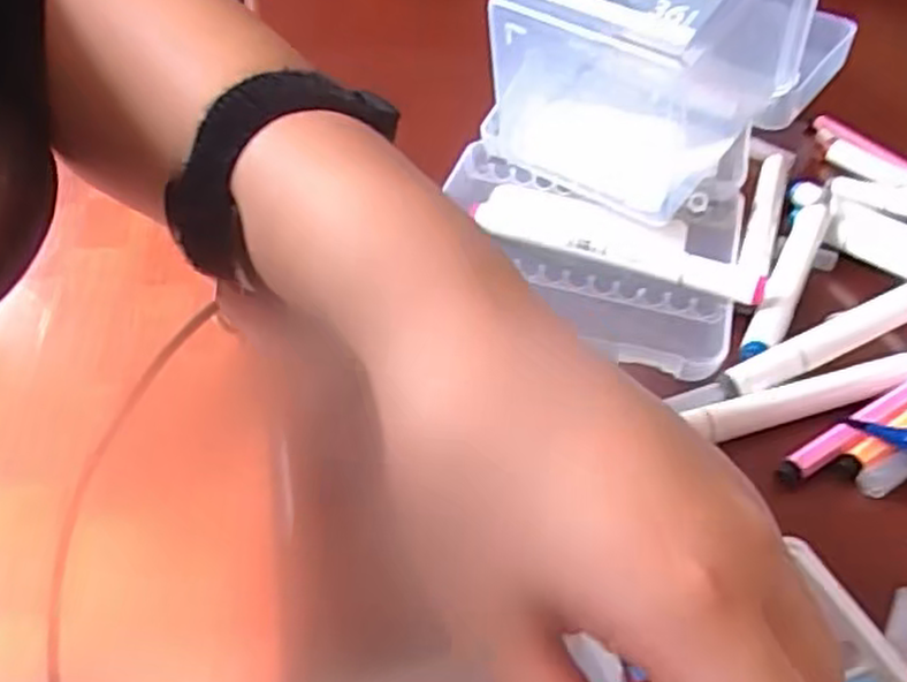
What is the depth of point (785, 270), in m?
0.399
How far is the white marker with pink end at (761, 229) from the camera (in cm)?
44.7
